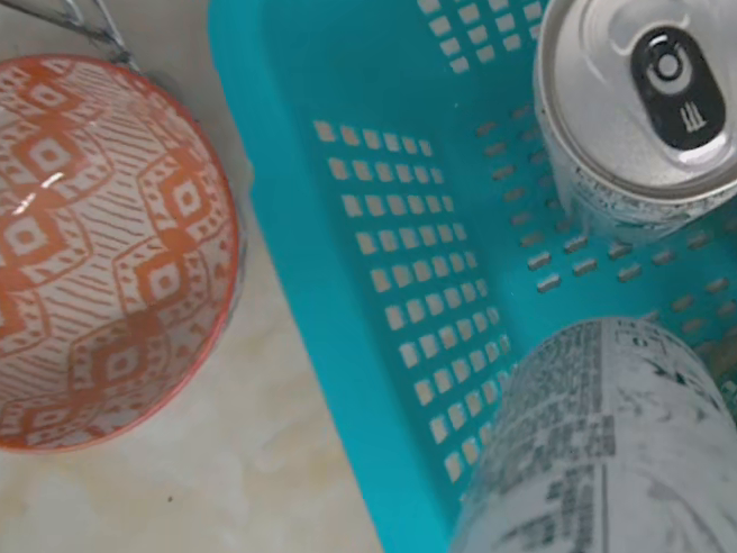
What's the distance to the spot at pixel column 600, row 107 from the camera position? Answer in centimeters. No need to be exact.
15 cm from the camera.
Along the viewing direction, how far away is the slim silver-white can located at column 597, row 484? Answer in centimeters. No need to be exact.
It's 10 cm away.
Can you tell if the spot at pixel column 93, row 482 is closer to the camera than the basket located at column 265, row 100?
No
camera to the spot at pixel column 581, row 34 distance pls
Answer in centimeters. No need to be exact.
Its depth is about 15 cm.
What's the camera's distance to the spot at pixel column 60, row 345? Answer in centimeters. No need to be exact.
Looks like 32 cm.
please estimate depth for the spot at pixel column 560, row 139
Answer in centimeters. No need to be exact.
15 cm.
